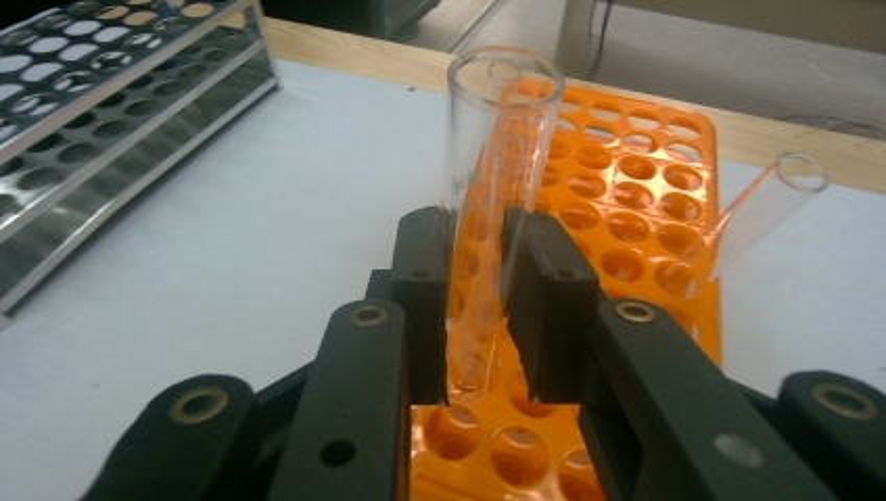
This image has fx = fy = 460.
Q1. Can you tell whether the test tube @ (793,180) is farther from the camera or closer to it than the silver metal rack @ (134,74)? Format: JSON
A1. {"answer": "closer"}

Q2. Looking at this image, is the test tube narrow enough for a gripper whose fingers open to 30 mm? Format: JSON
A2. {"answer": true}

Q3. When the test tube is moved to the silver metal rack @ (134,74), does it go right or left in the photo? Format: JSON
A3. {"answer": "left"}

Q4. which way does the test tube move in the image to get to the silver metal rack @ (134,74), up or down? Format: JSON
A4. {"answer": "up"}

